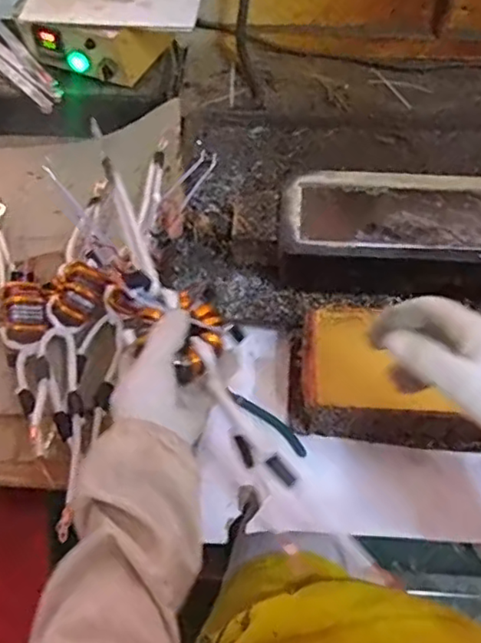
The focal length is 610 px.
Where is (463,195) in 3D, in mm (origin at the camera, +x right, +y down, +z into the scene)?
(273, -154, 733)

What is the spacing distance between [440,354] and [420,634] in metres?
0.293

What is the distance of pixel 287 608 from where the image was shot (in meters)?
0.587

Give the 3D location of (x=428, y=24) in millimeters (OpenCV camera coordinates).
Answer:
(322, -508, 1025)

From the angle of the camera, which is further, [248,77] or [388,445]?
[248,77]

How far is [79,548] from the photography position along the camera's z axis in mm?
408

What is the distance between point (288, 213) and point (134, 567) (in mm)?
472

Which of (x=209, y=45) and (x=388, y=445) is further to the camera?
(x=209, y=45)

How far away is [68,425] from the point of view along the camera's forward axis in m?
0.652

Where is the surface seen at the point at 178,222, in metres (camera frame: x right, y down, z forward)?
(-0.077, -0.124, 0.763)

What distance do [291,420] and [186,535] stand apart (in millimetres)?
254

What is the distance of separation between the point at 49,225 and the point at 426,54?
0.704 meters

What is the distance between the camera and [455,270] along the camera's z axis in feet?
2.356

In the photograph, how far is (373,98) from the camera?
39.68 inches

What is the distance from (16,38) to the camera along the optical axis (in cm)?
99.6

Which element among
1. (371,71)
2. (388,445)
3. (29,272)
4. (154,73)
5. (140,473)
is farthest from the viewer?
(371,71)

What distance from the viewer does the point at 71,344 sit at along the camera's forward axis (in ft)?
2.354

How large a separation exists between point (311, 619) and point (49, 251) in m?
0.559

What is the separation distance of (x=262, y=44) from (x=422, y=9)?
27.6 cm

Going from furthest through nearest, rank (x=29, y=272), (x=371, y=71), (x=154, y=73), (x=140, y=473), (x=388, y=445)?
(x=371, y=71), (x=154, y=73), (x=29, y=272), (x=388, y=445), (x=140, y=473)

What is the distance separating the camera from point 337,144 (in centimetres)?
91.9

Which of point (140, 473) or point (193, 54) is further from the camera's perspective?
point (193, 54)

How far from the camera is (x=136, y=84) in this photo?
931mm
